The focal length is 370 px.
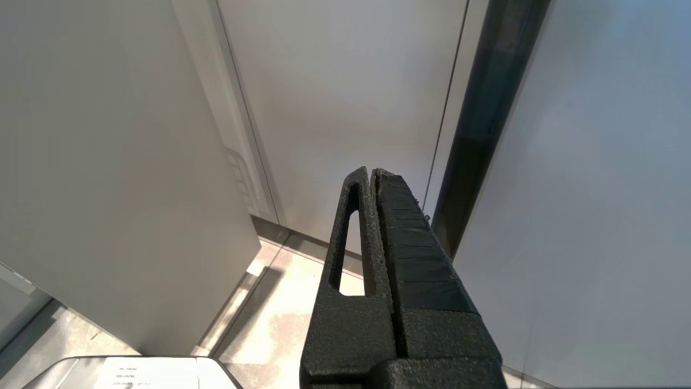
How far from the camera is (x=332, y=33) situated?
1.465 ft

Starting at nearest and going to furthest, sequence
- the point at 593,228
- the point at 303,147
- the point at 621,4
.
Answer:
the point at 621,4 → the point at 593,228 → the point at 303,147

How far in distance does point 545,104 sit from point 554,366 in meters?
0.595

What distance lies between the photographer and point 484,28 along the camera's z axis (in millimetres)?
354

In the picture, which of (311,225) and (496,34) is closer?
(496,34)

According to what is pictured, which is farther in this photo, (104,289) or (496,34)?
(104,289)

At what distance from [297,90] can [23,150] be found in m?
0.326

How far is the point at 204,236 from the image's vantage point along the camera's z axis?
651 mm

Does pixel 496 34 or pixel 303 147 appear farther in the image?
pixel 303 147

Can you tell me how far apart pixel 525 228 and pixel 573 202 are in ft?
0.252

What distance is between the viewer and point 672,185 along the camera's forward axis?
362 mm

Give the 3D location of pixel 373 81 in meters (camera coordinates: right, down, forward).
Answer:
(0.036, -0.145, 0.472)

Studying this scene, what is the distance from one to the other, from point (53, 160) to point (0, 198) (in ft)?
0.183

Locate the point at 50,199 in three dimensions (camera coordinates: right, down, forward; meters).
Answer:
(-0.311, 0.006, 0.385)

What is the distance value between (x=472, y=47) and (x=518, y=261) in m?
0.325

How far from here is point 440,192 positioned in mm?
562

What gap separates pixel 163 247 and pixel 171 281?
0.077 meters

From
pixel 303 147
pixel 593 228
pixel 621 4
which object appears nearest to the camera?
pixel 621 4

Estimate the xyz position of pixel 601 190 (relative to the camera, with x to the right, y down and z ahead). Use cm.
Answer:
(28.2, -0.5, 40.3)

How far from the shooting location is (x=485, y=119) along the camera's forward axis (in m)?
0.410

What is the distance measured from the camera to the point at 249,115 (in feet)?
2.085

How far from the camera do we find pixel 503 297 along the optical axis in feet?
2.076

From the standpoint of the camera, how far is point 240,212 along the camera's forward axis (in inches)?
28.89
